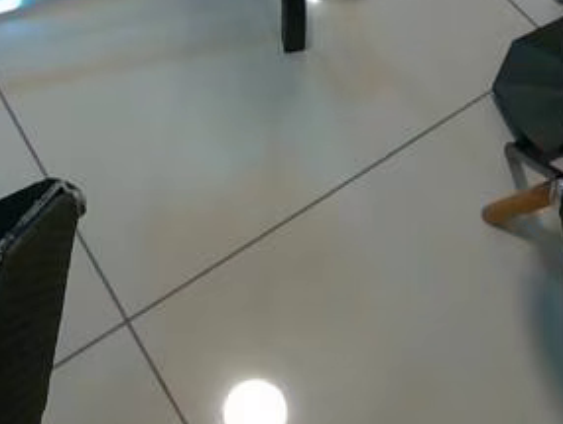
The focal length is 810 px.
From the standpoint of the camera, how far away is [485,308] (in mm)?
885

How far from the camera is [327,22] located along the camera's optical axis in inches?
39.45

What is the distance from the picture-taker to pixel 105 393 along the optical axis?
855 mm

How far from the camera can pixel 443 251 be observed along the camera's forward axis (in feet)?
2.983

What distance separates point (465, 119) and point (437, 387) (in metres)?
0.314

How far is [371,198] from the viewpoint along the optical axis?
93.4 cm

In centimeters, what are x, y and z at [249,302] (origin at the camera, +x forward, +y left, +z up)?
(89.1, 3.6, -9.7)

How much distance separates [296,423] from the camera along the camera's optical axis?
842 mm

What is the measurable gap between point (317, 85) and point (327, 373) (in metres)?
0.341

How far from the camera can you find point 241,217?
3.038ft

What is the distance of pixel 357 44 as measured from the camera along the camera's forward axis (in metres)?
0.990

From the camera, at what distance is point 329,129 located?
0.959 metres

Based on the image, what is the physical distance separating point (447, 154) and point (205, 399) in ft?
1.282

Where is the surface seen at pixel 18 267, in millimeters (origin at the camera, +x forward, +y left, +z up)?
(88, 29, -6)

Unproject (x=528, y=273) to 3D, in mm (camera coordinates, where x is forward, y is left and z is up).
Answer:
(897, -271, -65)

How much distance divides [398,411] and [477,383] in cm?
8.8

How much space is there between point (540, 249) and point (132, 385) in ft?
1.530
